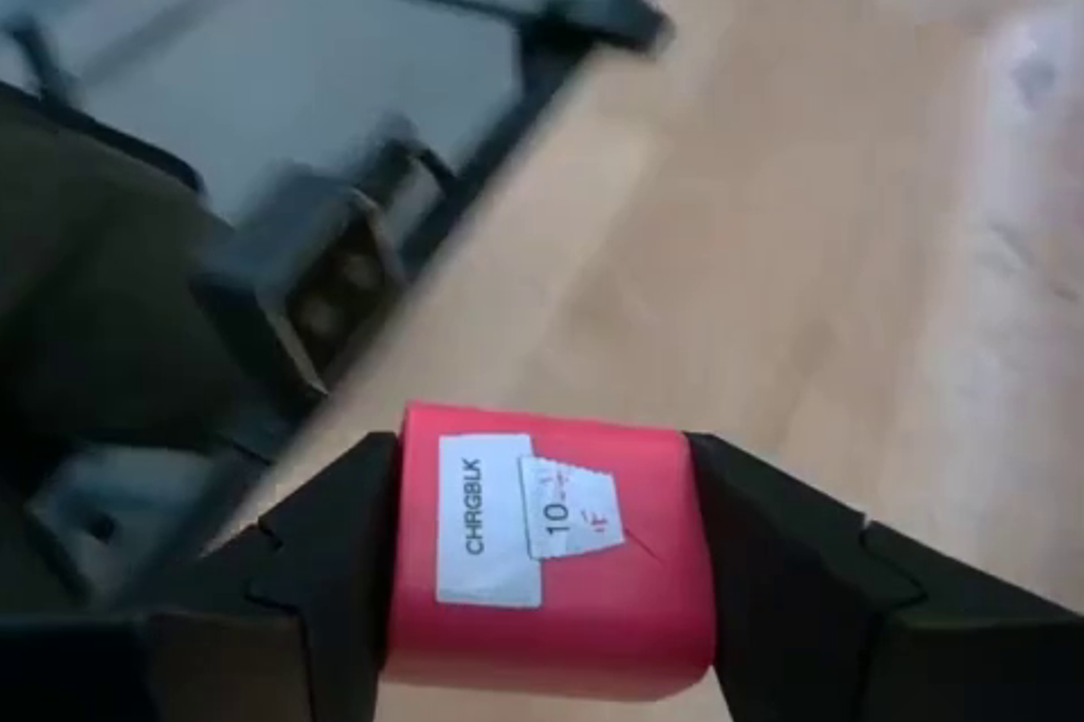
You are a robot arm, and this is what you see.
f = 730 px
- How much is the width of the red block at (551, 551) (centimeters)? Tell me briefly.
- Approximately 3.7cm.
